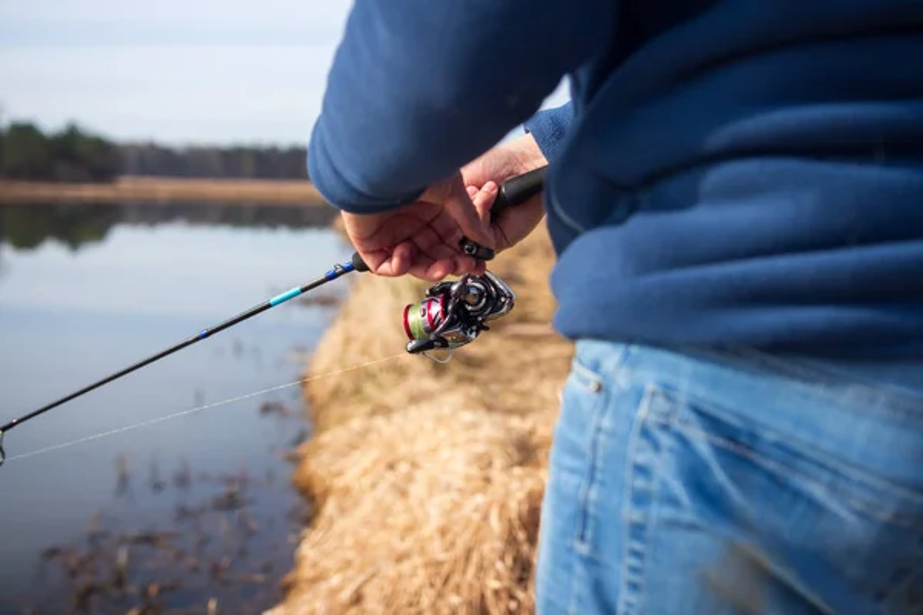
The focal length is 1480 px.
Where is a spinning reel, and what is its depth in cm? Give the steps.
Location: (456, 312)
Edge pixels: (408, 337), (508, 286)
Size in the image = √((508 − 408)² + (337 − 286)²) = 112 px
Real size ≈ 11.6 cm
Distance = focal length × real size / size in the image = 1480 × 11.6 / 112 = 153.3 cm
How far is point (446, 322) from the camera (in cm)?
151.9
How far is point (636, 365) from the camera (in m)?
1.003
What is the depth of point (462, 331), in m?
1.529
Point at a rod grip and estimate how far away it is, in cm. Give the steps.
Location: (497, 209)
Edge pixels: (359, 271), (546, 171)
Size in the image = √((546 − 359)² + (271 − 171)²) = 212 px
Real size ≈ 20.6 cm
Distance = focal length × real size / size in the image = 1480 × 20.6 / 212 = 143.8 cm
